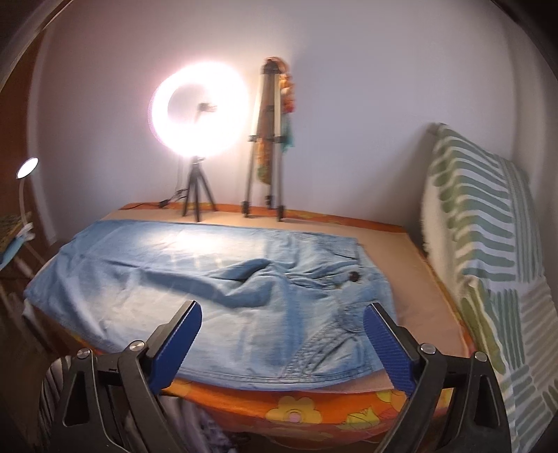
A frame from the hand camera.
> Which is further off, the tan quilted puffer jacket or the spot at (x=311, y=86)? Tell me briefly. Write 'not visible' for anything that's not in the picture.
not visible
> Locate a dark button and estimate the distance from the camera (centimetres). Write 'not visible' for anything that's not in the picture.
(x=354, y=277), 42.6cm
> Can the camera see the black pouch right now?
no
